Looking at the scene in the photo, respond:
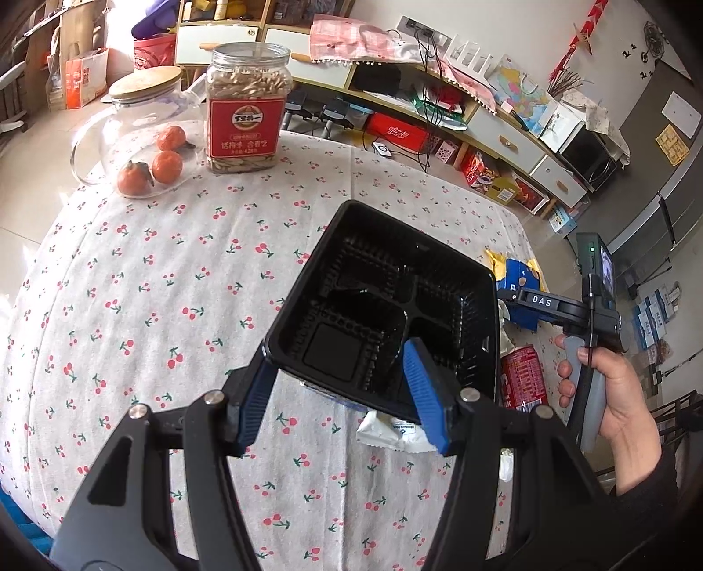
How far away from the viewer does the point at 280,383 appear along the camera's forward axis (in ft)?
0.63

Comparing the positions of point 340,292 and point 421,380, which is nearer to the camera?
point 421,380

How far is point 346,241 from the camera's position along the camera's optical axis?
0.533 feet

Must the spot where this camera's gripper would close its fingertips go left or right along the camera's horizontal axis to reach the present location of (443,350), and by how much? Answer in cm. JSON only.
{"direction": "right", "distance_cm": 5.9}

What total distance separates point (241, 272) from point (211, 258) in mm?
33

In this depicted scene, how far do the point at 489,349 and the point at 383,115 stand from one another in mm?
1186

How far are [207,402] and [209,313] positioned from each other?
148mm

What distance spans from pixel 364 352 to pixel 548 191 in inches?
68.19

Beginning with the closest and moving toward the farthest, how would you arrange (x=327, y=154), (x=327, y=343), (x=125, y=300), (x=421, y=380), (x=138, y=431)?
(x=138, y=431), (x=421, y=380), (x=327, y=343), (x=125, y=300), (x=327, y=154)

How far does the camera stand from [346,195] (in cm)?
32.3

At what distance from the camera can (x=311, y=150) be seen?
1.166 feet

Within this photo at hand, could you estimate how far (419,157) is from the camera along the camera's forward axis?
3.731 feet

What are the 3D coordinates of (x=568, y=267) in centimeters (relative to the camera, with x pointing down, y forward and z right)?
(-5.4, 118.9, 136.9)

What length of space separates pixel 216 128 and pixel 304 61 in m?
0.87

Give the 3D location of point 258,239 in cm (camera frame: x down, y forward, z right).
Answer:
(-3.6, 25.3, -7.9)

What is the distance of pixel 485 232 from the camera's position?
0.39m

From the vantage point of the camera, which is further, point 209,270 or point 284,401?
point 209,270

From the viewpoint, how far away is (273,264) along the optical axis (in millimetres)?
244

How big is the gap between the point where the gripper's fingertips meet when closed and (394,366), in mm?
29

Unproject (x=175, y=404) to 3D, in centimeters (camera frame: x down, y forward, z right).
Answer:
(9.4, 15.5, -12.1)

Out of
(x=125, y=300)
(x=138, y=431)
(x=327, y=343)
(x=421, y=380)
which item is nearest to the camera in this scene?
(x=138, y=431)

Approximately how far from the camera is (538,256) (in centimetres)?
108.1

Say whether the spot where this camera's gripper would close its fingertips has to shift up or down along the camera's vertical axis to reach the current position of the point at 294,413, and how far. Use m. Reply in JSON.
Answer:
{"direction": "down", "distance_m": 0.067}

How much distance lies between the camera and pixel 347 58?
30.08 inches

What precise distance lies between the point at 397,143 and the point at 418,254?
1.17m

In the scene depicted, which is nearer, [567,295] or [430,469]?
[430,469]

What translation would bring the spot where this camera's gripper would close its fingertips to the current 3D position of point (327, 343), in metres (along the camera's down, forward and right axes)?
(-0.001, 0.002, -0.006)
